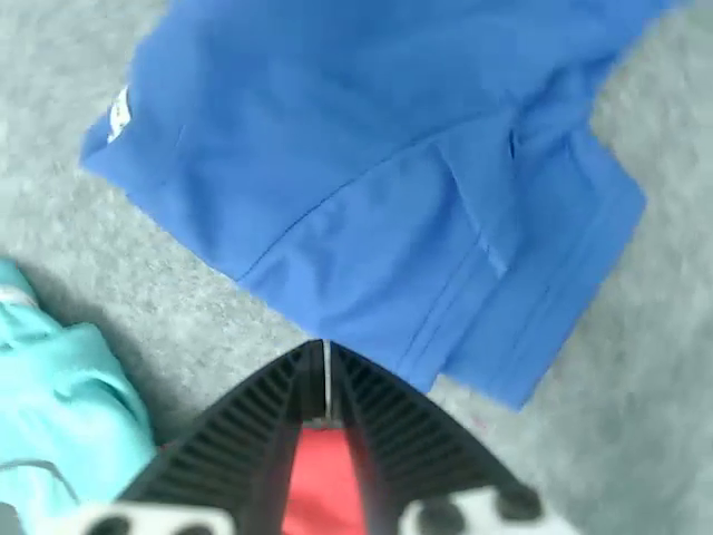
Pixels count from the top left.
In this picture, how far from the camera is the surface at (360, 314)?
About 217 millimetres
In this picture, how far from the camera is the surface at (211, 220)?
About 214 millimetres
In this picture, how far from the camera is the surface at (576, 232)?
About 212 millimetres
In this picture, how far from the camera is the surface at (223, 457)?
About 89 millimetres
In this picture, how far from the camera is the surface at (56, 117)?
About 248 millimetres
